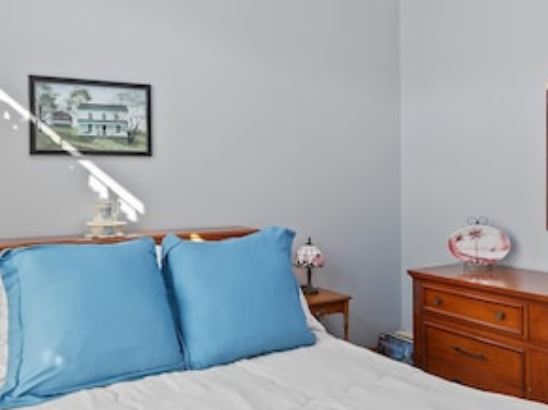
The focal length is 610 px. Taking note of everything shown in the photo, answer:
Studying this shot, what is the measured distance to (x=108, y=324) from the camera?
1.86 meters

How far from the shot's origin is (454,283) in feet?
9.67

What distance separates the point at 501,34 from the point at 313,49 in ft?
3.38

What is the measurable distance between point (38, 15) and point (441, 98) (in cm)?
230

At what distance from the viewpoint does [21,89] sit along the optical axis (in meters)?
2.63

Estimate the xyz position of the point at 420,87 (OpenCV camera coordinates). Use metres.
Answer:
(0.91, -0.74, 3.79)

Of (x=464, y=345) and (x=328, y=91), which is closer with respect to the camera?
(x=464, y=345)

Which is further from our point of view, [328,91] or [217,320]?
[328,91]

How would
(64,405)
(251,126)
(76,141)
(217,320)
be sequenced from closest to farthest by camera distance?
1. (64,405)
2. (217,320)
3. (76,141)
4. (251,126)

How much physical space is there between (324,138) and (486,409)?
7.21ft

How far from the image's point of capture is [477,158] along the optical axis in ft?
11.3

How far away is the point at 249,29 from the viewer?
3297 mm

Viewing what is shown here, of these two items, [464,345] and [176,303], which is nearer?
[176,303]

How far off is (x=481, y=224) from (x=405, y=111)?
927 millimetres

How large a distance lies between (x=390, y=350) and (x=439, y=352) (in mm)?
602

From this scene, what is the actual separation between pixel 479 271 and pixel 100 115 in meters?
2.04

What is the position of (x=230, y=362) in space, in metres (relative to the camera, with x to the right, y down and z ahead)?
(-0.15, 0.53, 2.05)

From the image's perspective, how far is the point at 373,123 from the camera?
3808 millimetres

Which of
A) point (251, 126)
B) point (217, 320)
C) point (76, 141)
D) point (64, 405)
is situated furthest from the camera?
point (251, 126)

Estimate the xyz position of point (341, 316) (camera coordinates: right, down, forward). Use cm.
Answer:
(40, 66, 361)

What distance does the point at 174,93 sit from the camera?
9.96 ft

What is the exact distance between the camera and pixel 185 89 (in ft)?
10.1

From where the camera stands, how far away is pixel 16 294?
188 centimetres
